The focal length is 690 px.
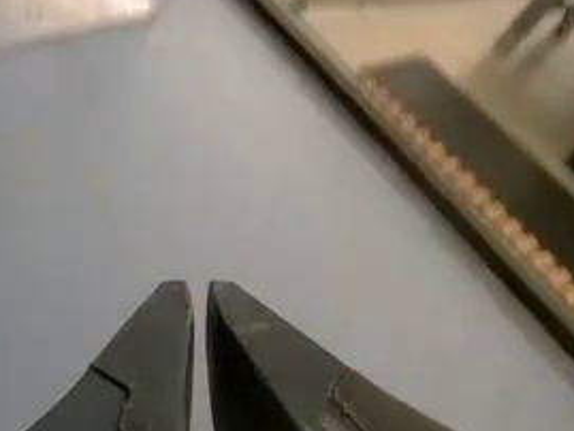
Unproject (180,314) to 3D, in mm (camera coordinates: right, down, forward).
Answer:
(-14, 13, 91)

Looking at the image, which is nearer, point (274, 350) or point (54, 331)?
point (274, 350)

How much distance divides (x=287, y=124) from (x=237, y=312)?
41.8 centimetres

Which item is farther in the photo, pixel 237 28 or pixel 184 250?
pixel 237 28

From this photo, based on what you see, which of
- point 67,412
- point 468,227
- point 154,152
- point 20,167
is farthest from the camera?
point 468,227

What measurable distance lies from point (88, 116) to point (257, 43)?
18.5cm

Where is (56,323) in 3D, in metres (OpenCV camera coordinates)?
(-0.109, 0.051, 0.318)

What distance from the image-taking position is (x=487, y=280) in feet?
1.61

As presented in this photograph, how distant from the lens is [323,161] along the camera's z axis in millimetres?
495

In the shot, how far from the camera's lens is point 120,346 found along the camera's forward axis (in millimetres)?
79

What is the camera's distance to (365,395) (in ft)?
0.24

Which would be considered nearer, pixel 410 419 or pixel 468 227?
pixel 410 419

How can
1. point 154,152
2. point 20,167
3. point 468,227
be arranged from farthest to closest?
1. point 468,227
2. point 154,152
3. point 20,167

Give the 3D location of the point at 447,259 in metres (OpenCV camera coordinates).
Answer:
(0.101, 0.028, 0.486)

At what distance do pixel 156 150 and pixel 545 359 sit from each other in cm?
27.1

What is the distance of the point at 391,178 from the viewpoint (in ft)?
1.70

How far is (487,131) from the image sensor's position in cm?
228.9

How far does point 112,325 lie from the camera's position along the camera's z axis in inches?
13.07

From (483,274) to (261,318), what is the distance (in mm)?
421

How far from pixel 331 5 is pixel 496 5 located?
908mm

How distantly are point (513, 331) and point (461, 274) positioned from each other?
0.05m

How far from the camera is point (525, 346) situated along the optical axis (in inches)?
18.33

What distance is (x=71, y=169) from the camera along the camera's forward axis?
0.38m
